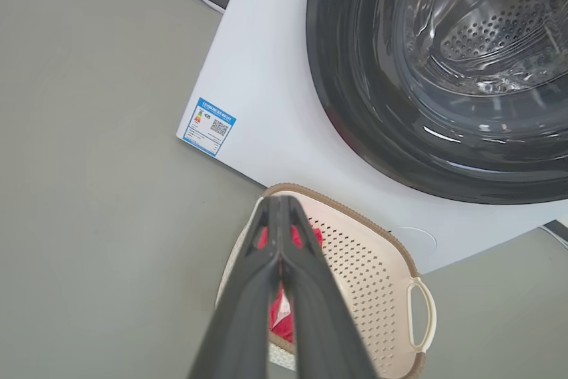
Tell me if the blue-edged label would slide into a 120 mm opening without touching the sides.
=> yes
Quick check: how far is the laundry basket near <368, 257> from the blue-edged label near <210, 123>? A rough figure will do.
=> 356 mm
